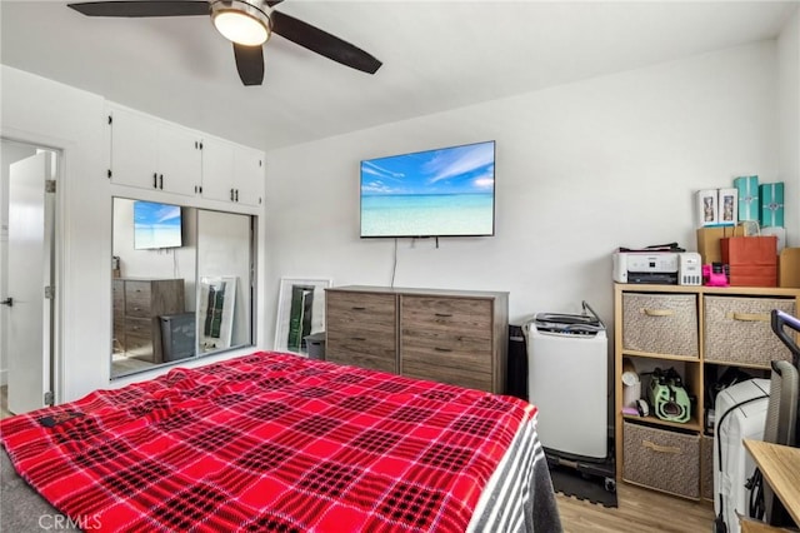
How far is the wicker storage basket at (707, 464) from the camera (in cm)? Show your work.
Opposite edges: (707, 435), (707, 500)
Actual span ≈ 34.4 cm
Span in pixels = 500 - 435 = 65 px
Focal length ≈ 360 px
Distance = focal length * actual span / span in pixels = 360 * 34.4 / 65 = 190.5 cm
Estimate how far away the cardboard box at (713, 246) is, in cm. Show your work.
Opposite edges: (696, 234), (744, 234)
Actual span ≈ 27.8 cm
Span in pixels = 744 - 696 = 48 px
Distance = focal length * actual span / span in pixels = 360 * 27.8 / 48 = 208.5 cm
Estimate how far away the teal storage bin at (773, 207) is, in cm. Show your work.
Opposite edges: (771, 182), (771, 227)
Actual span ≈ 25.3 cm
Span in pixels = 227 - 182 = 45 px
Distance = focal length * actual span / span in pixels = 360 * 25.3 / 45 = 202.4 cm
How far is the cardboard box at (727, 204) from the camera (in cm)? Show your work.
Opposite edges: (727, 187), (727, 225)
Actual span ≈ 22.3 cm
Span in pixels = 225 - 187 = 38 px
Distance = focal length * actual span / span in pixels = 360 * 22.3 / 38 = 211.3 cm
